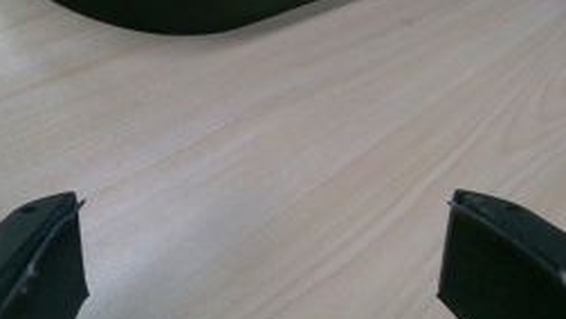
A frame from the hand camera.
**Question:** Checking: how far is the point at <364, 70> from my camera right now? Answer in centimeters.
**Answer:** 23.2 cm

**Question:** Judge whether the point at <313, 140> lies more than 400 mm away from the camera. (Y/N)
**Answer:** N

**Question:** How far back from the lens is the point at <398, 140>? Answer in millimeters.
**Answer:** 214 mm

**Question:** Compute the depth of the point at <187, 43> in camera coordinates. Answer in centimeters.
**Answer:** 19.7 cm

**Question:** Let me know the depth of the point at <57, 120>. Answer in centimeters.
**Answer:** 15.4 cm

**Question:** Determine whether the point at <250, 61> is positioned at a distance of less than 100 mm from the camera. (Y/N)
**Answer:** N

